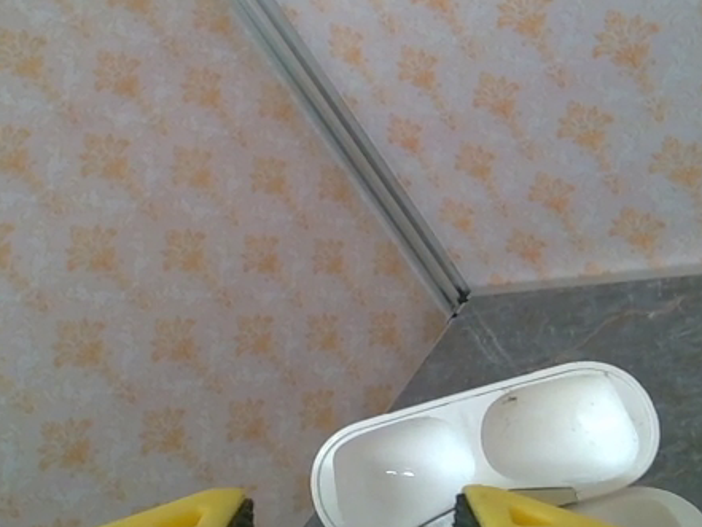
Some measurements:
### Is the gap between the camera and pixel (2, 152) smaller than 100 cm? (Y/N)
Y.

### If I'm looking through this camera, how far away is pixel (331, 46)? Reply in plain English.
The distance between the lens and pixel (331, 46) is 74.1 cm.

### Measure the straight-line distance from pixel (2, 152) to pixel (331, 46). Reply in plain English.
From pixel (2, 152) to pixel (331, 46) it is 37.5 cm.

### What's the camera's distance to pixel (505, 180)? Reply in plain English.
The image puts pixel (505, 180) at a depth of 71.1 cm.

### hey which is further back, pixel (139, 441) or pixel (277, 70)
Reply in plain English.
Between pixel (139, 441) and pixel (277, 70), the one lying at greater depth is pixel (277, 70).

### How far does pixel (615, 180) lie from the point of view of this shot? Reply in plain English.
Pixel (615, 180) has a depth from the camera of 62.2 cm.

